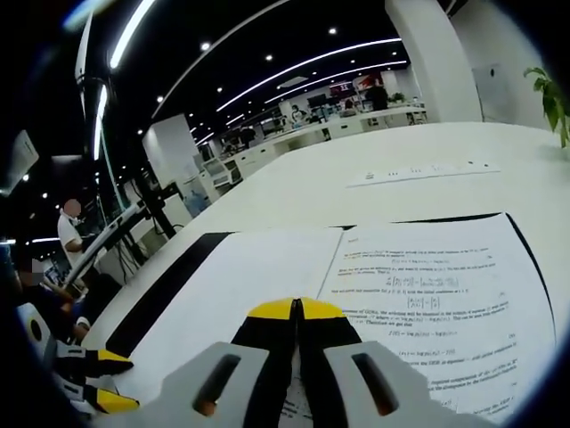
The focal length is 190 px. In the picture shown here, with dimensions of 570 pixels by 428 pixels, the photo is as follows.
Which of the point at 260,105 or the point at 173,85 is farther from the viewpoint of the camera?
the point at 260,105

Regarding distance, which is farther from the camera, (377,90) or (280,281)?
(377,90)

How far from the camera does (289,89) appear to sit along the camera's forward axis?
5.164 metres

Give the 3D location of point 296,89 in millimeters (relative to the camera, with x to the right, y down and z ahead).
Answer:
(127, -4272, 5194)

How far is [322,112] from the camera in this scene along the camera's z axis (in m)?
4.979

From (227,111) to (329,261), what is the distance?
6394 mm

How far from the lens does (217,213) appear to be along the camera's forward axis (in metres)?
0.455

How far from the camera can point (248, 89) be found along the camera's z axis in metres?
4.335

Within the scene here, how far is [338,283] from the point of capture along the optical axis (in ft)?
0.437

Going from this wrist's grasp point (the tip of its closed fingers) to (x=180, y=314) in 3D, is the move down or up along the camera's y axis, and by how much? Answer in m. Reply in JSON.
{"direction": "down", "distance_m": 0.046}

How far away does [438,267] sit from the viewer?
0.335 feet

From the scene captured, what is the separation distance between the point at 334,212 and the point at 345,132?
2008 mm

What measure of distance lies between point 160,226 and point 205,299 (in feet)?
1.434

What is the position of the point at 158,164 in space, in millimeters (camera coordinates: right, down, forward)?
(-3284, -1320, 3615)

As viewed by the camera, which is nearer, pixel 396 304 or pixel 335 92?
pixel 396 304

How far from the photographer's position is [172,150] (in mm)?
3608

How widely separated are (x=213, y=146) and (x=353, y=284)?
6011 mm

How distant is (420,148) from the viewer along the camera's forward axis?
35.2 cm

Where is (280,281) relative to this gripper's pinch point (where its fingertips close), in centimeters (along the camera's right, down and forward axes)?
(-1.5, -0.6, 3.6)

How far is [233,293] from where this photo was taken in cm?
17.0

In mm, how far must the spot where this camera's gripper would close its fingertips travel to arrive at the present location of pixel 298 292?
17

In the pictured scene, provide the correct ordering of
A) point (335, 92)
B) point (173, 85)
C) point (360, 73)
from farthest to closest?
point (360, 73), point (335, 92), point (173, 85)

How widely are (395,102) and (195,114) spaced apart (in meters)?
5.707

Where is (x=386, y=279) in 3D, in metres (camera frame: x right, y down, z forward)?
(0.067, 0.044, 0.118)

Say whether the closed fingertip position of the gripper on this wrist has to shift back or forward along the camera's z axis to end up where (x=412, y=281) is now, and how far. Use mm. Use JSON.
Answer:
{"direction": "back", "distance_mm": 20}

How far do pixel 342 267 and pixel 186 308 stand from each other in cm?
17.5

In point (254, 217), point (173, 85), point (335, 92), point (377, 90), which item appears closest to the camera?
point (254, 217)
